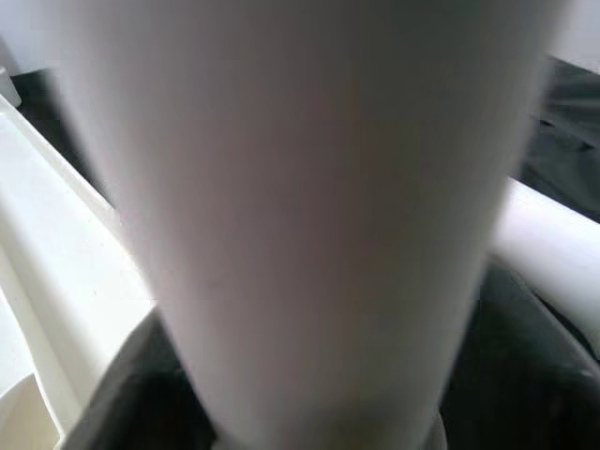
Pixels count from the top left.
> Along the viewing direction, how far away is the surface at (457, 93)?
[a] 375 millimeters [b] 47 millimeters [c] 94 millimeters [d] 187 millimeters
[b]
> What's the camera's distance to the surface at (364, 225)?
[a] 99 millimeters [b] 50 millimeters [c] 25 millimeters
[b]
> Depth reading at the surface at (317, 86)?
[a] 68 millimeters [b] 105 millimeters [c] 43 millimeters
[c]
